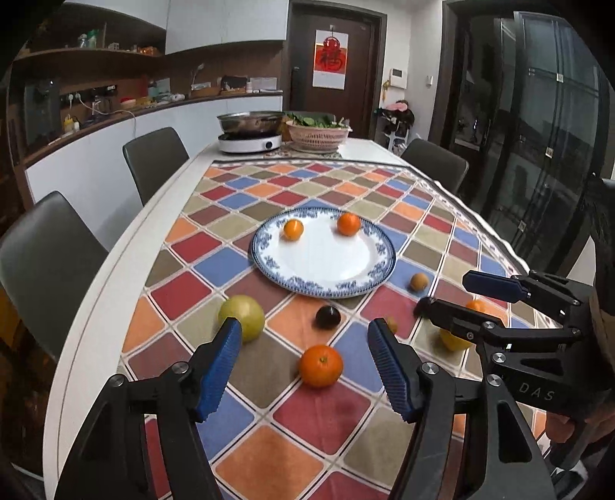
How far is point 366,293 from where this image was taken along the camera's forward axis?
299 millimetres

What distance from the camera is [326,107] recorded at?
204.4 centimetres

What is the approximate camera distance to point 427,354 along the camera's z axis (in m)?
0.229

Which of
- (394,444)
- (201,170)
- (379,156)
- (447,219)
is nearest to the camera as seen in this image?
(394,444)

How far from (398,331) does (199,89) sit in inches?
88.18

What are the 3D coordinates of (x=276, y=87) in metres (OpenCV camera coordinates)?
(-0.257, -1.557, 1.683)

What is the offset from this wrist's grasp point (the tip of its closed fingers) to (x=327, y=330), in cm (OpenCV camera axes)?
(2.5, 4.2, 12.2)

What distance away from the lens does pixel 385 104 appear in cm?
191.1

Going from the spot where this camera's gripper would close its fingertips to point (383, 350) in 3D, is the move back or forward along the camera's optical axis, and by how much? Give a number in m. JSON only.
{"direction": "back", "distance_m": 0.036}

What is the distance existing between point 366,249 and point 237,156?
0.629 m

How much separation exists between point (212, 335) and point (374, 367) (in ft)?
0.579

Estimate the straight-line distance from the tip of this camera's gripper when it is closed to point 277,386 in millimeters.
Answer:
112

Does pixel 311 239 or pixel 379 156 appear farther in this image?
pixel 379 156

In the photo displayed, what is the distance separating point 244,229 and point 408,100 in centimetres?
236.8

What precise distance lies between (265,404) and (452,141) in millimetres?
2241

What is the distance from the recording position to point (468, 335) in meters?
0.107

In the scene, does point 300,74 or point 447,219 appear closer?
point 447,219

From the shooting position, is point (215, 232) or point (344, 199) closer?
point (215, 232)

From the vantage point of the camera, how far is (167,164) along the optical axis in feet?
2.539

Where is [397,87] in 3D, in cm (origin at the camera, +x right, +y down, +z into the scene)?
(93.2, -175.4, 176.6)

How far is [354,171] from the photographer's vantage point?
0.678 metres

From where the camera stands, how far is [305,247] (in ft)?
1.186

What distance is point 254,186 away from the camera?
54.6 centimetres

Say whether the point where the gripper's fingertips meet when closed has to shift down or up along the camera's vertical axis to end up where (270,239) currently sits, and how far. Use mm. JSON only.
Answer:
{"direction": "up", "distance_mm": 68}

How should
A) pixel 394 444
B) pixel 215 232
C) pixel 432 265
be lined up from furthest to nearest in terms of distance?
pixel 215 232, pixel 432 265, pixel 394 444

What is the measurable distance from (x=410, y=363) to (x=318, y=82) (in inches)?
100.24

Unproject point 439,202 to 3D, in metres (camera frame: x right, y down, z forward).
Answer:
(0.371, -0.163, 0.565)
